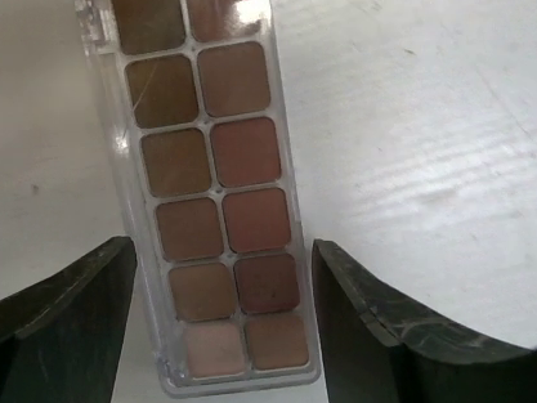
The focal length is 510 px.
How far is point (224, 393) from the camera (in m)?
0.173
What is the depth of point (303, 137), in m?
0.151
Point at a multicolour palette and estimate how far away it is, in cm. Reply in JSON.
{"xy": [179, 40], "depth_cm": 14.1}
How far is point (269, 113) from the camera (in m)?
0.147
